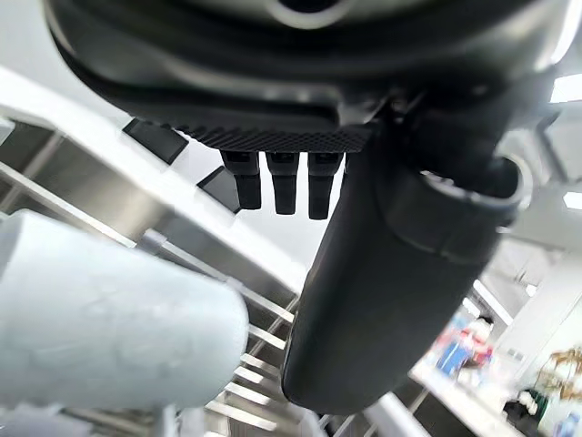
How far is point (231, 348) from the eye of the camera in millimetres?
143

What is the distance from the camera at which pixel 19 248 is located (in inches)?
3.68

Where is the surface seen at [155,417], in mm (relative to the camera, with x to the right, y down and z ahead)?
(-65, 81, 117)

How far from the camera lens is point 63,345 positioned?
0.306 feet

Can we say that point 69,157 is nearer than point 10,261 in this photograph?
No

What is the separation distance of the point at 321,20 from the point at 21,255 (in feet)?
0.395

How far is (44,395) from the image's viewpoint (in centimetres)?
9.0

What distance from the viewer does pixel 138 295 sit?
120 mm

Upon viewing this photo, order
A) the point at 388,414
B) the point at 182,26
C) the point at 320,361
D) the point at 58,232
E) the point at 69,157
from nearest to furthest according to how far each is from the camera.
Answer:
the point at 182,26 → the point at 320,361 → the point at 58,232 → the point at 388,414 → the point at 69,157

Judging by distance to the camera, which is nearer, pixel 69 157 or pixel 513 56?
pixel 513 56

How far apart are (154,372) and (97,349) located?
2.6 centimetres

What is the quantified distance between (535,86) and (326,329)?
0.059 m

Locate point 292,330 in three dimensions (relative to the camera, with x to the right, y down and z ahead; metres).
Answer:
(-0.003, 0.029, 0.077)

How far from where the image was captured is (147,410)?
11.7 cm

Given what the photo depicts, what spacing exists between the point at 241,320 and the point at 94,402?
70mm

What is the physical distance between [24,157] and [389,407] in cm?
40.6

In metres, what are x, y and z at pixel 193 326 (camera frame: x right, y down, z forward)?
(-0.054, 0.047, 0.133)

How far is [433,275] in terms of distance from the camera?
51 mm

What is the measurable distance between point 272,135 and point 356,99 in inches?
0.87

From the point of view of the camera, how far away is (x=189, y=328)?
0.131 metres

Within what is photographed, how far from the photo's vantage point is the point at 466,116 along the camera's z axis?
0.155 feet

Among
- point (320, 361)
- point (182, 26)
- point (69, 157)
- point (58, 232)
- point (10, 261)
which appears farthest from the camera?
point (69, 157)

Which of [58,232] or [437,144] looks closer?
[437,144]
